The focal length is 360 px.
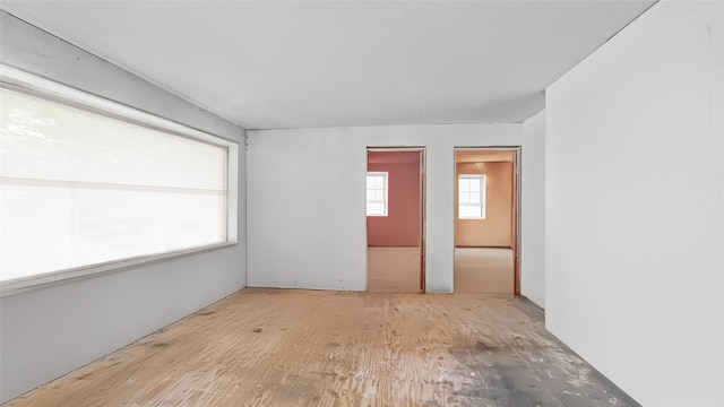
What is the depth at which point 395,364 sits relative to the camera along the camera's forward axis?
2.78m

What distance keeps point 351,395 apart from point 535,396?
118 centimetres

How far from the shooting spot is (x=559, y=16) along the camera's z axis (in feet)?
7.13

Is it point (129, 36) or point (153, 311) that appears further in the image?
point (153, 311)

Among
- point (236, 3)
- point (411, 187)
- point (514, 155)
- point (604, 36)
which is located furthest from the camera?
point (411, 187)

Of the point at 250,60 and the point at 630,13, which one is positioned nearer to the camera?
the point at 630,13

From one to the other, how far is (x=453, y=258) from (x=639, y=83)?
133 inches

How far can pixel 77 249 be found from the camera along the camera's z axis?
9.11 ft

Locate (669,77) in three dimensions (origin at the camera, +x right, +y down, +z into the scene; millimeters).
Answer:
(1646, -676, 1950)

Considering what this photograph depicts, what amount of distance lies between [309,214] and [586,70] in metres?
3.81

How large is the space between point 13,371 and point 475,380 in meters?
2.95

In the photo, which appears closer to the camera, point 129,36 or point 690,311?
point 690,311

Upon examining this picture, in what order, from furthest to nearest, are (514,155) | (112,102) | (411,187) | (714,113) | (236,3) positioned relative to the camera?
(411,187), (514,155), (112,102), (236,3), (714,113)

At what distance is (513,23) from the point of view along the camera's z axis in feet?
7.39

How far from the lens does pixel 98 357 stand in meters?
2.82

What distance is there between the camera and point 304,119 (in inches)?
191

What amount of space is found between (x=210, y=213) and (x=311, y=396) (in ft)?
10.3

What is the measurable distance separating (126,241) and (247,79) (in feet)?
5.93

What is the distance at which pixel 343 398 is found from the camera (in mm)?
2277

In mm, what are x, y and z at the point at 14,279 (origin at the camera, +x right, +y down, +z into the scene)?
(-2190, 481, 2291)

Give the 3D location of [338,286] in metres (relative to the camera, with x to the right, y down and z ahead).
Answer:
(-0.34, 1.22, 5.34)

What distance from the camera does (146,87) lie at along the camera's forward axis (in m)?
3.34

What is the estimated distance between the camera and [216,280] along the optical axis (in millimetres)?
4637
